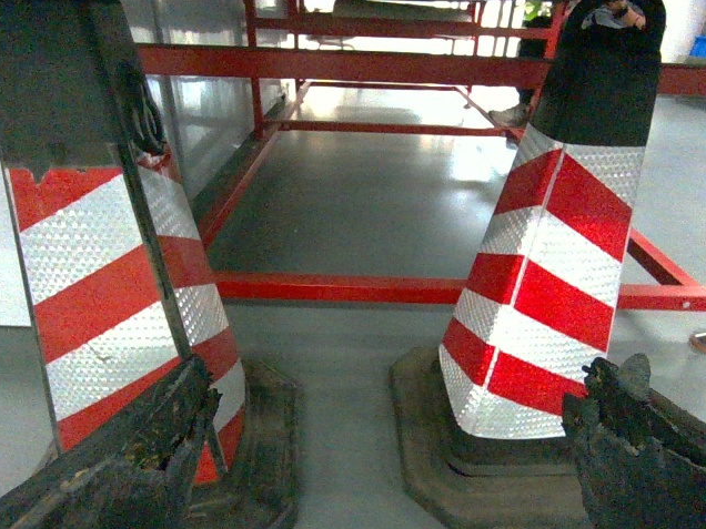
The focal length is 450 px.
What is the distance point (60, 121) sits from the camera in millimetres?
376

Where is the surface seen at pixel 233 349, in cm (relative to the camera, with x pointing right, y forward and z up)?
(-17.4, 65.6, -12.5)

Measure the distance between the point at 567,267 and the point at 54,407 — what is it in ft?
1.939

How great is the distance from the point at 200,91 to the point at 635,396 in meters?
1.490

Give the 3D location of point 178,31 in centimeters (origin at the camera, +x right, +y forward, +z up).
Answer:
(-45.7, 119.2, 61.2)

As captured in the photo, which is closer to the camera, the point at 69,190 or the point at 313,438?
the point at 69,190

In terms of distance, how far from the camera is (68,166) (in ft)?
1.278

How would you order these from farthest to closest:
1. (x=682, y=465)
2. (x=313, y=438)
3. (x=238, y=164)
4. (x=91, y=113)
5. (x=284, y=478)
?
1. (x=238, y=164)
2. (x=313, y=438)
3. (x=284, y=478)
4. (x=91, y=113)
5. (x=682, y=465)

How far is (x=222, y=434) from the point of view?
21.83 inches

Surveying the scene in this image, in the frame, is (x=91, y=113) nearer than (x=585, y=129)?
Yes

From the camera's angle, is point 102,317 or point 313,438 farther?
point 313,438

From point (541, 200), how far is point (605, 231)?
86 mm

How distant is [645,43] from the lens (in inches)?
17.48

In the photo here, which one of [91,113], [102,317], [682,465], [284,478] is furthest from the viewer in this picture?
[284,478]

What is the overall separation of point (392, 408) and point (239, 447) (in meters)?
0.281

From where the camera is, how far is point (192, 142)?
1318 mm

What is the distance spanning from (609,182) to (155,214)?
1.551ft

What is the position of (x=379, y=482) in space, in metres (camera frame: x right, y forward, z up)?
(0.039, 0.666, -0.330)

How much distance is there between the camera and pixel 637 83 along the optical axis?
452 mm

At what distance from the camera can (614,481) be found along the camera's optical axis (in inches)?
3.28

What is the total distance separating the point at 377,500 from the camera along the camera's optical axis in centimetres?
64.4

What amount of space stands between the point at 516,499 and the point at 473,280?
31.6 centimetres

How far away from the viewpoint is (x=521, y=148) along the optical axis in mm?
556
